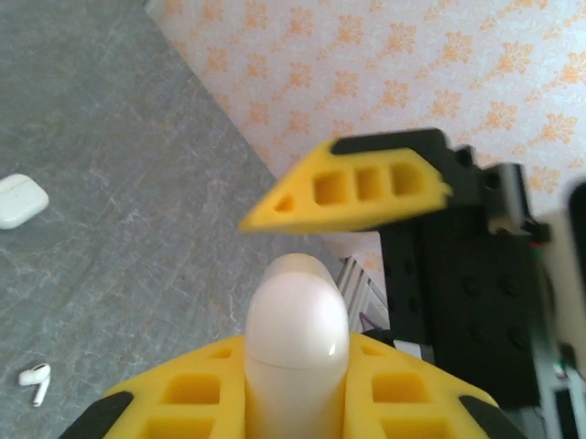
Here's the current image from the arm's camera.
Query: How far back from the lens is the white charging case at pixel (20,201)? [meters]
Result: 0.35 m.
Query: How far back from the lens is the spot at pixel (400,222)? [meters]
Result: 0.16 m.
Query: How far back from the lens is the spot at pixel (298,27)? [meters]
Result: 0.68 m.
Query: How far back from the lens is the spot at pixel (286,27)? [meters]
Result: 0.69 m.
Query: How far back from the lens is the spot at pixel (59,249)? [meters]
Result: 0.38 m.
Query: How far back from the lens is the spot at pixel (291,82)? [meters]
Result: 0.73 m.
